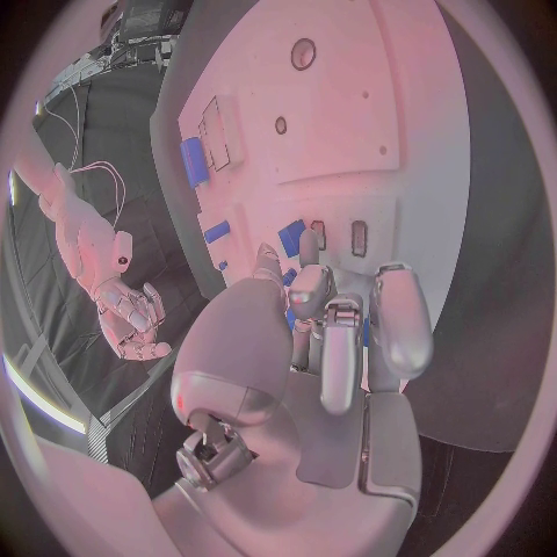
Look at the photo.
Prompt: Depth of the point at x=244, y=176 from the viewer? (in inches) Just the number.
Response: 6.7

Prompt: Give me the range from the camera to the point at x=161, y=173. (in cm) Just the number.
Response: 40.3

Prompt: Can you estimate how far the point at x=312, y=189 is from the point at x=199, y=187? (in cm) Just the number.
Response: 24.0

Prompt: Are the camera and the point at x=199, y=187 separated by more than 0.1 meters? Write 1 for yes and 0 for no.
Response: 1

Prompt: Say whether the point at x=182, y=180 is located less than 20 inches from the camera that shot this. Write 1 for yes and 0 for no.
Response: 1

